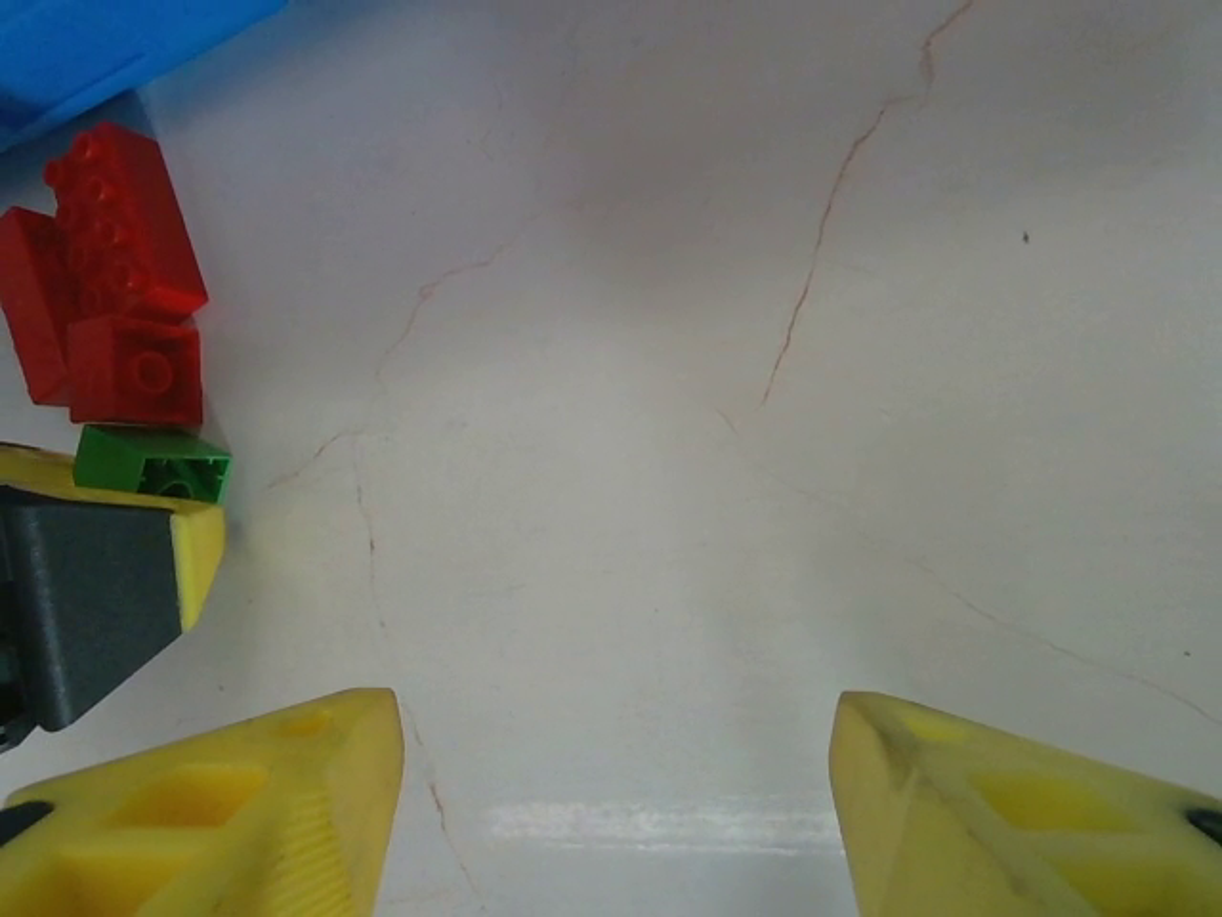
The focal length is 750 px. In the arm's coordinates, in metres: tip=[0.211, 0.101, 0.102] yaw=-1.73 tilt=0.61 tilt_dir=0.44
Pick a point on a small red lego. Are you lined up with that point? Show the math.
Small red lego: at (134, 367)
Where the gripper would land if it went straight down: (758, 610)
Gap right in the image ≈ -0.187 m
Gap up in the image ≈ 0.064 m
Image right, in the arm's axes = (cos(yaw), sin(yaw)) = (cos(-1.73), sin(-1.73)) = (-0.159, -0.987)
Image up, in the arm's axes = (-sin(yaw), cos(yaw)) = (0.987, -0.159)
Move = gap right × image right + gap up × image up = -0.187 × (-0.159, -0.987) + 0.064 × (0.987, -0.159) = (0.093, 0.174) m
Goal = tip + move = (0.211, 0.101) + (0.093, 0.174) = (0.304, 0.275) m
Distance to move = √(0.093² + 0.174²) = 0.197 m
Lined up (within 0.02 m)? 0.197 ≥ 0.02, so no
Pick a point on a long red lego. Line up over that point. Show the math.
Long red lego: at (35, 281)
Where the gripper would land if it went straight down: (758, 610)
Gap right in the image ≈ -0.220 m
Gap up in the image ≈ 0.092 m
Image right, in the arm's axes = (cos(yaw), sin(yaw)) = (cos(-1.73), sin(-1.73)) = (-0.159, -0.987)
Image up, in the arm's axes = (-sin(yaw), cos(yaw)) = (0.987, -0.159)
Move = gap right × image right + gap up × image up = -0.220 × (-0.159, -0.987) + 0.092 × (0.987, -0.159) = (0.126, 0.203) m
Goal = tip + move = (0.211, 0.101) + (0.126, 0.203) = (0.337, 0.304) m
Distance to move = √(0.126² + 0.203²) = 0.239 m
Lined up to begin with (within 0.02 m)? 0.239 ≥ 0.02, so no
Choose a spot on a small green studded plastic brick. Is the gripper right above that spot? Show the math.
Small green studded plastic brick: at (134, 459)
Where the gripper would land if it went straight down: (758, 610)
Gap right in the image ≈ -0.176 m
Gap up in the image ≈ 0.036 m
Image right, in the arm's axes = (cos(yaw), sin(yaw)) = (cos(-1.73), sin(-1.73)) = (-0.159, -0.987)
Image up, in the arm's axes = (-sin(yaw), cos(yaw)) = (0.987, -0.159)
Move = gap right × image right + gap up × image up = -0.176 × (-0.159, -0.987) + 0.036 × (0.987, -0.159) = (0.064, 0.168) m
Goal = tip + move = (0.211, 0.101) + (0.064, 0.168) = (0.275, 0.269) m
Distance to move = √(0.064² + 0.168²) = 0.180 m
Lined up (within 0.02 m)? 0.180 ≥ 0.02, so no
